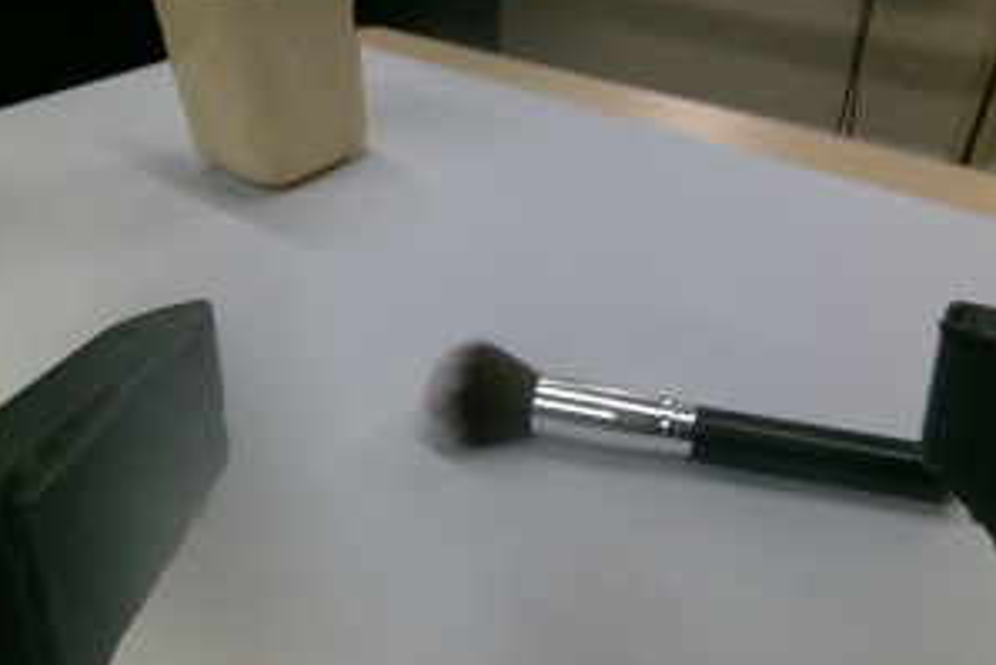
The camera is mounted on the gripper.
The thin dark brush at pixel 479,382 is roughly 33 millimetres across.
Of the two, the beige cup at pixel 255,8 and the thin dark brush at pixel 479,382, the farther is the beige cup.
